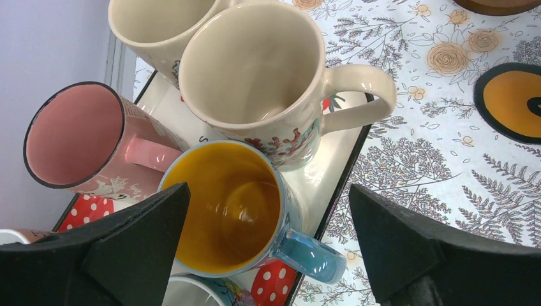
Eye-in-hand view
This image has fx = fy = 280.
How much left-right adjustment before the fingers are lined up with the blue mug near (x=223, y=204), in inches? A rough figure will do. Format: JSON Count right as positive.
Answer: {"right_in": -2}
How much left-right adjustment before the fingers are lined up with the tray near (x=319, y=172), in inches? A rough figure will do. Format: JSON Count right as positive.
Answer: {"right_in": 2}
How much left-right adjustment before the fingers are lined up with the pink mug near (x=73, y=134), in inches? A rough figure will do. Format: JSON Positive means right.
Answer: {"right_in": -7}
Measure the gap from the fingertips to the cream mug near (x=254, y=70). In inches, please. A rough figure will do. Format: JSON
Answer: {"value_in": 5}
How far is it, along the gripper's heading, from the fingertips to the pink mug near (x=73, y=134), in inches? A rough figure will do. Format: JSON
Answer: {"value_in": 3}
Compute the distance along the gripper's forward axis from the finger tips to the blue mug near (x=223, y=204). In inches, please. A rough figure will do. Format: JSON
Answer: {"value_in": 2}
